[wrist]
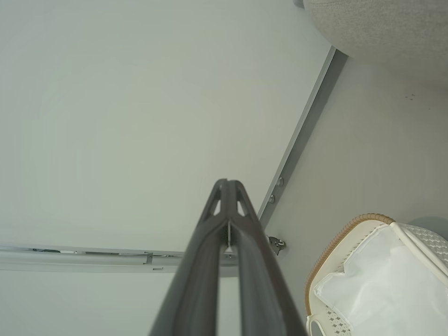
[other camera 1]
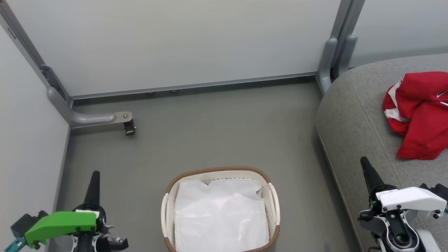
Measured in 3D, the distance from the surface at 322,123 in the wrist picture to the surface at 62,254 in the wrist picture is 1098 mm.
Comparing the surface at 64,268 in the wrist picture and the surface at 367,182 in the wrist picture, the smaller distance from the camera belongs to the surface at 367,182 in the wrist picture.
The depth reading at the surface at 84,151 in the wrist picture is 701 mm.
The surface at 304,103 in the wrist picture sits 755 mm from the camera.
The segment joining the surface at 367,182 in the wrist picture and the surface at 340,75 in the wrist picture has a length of 370 mm.
